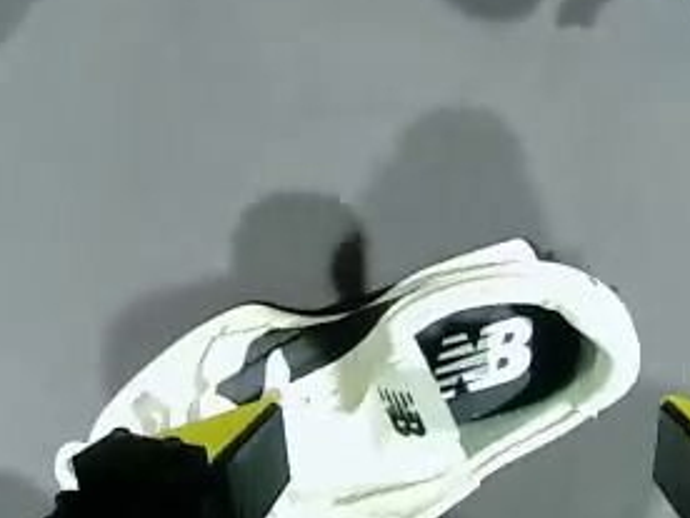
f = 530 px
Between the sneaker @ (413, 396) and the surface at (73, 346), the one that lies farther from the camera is the surface at (73, 346).
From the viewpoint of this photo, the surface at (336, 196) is 29.3 centimetres away.
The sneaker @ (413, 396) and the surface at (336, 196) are 13.1 centimetres apart.
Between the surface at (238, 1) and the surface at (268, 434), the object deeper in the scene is the surface at (238, 1).
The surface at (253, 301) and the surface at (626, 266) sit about 22.0 centimetres from each other.
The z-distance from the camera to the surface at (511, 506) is 29.4 centimetres.
